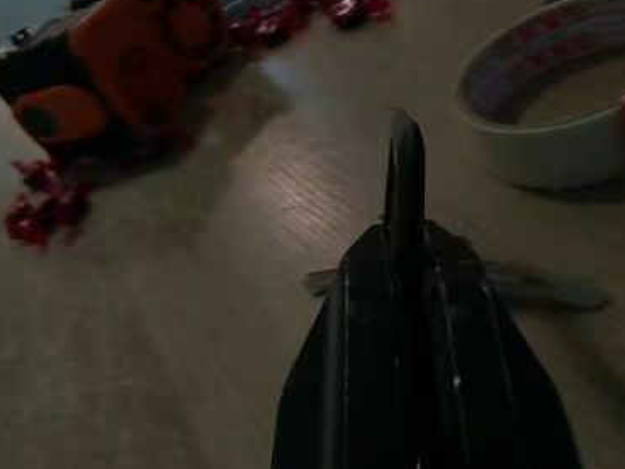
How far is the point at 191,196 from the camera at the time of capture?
13.51 inches

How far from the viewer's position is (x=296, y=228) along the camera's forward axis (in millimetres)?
270

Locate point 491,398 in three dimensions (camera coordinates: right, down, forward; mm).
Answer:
(18, 17, 70)

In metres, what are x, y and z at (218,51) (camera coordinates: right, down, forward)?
(-0.067, -0.131, 0.472)

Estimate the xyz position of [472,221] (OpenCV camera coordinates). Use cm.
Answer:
(5.4, -0.5, 22.2)

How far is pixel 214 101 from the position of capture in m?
0.425

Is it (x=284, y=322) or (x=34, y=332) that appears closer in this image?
(x=284, y=322)

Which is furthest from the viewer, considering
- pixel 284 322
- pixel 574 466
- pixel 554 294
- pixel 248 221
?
pixel 248 221

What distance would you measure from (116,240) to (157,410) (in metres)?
0.135

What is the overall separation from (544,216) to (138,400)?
0.497 ft

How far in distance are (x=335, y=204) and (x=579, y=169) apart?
0.100 metres

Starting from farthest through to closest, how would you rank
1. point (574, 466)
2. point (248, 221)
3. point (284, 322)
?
1. point (248, 221)
2. point (284, 322)
3. point (574, 466)

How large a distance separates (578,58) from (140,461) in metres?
0.216

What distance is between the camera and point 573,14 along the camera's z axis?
249 mm

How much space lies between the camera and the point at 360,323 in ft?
0.260

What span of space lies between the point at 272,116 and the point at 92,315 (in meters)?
0.138

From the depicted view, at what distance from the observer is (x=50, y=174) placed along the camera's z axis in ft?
1.485

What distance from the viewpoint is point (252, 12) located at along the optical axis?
1.611 ft

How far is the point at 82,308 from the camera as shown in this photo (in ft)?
1.029

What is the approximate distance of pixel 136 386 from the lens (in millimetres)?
250

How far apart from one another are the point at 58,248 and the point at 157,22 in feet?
0.540

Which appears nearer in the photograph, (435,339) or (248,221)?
(435,339)

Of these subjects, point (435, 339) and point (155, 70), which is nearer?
point (435, 339)
